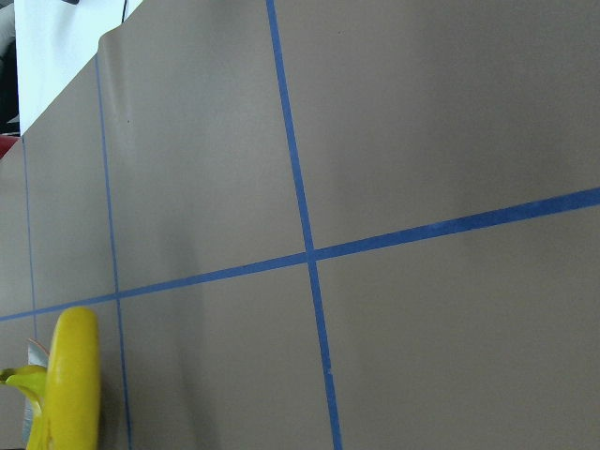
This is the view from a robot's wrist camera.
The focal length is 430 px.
How far does the camera sit from the spot at x=476, y=182?
Options: 1.04 metres | 0.56 metres | 0.30 metres
0.30 metres
what depth is the spot at x=344, y=215 at
Options: 0.25 metres | 0.55 metres | 0.37 metres
0.37 metres
Quick one: the spot at x=466, y=125 nearer the lens than the spot at x=228, y=209?
Options: No | Yes
Yes
How far does the spot at x=233, y=376 lie from the point of view of this shot?
Options: 0.47 metres | 0.97 metres
0.47 metres
How long would a straight line from the spot at x=228, y=209 to the spot at x=476, y=182 be?
Options: 0.27 metres | 0.39 metres
0.27 metres
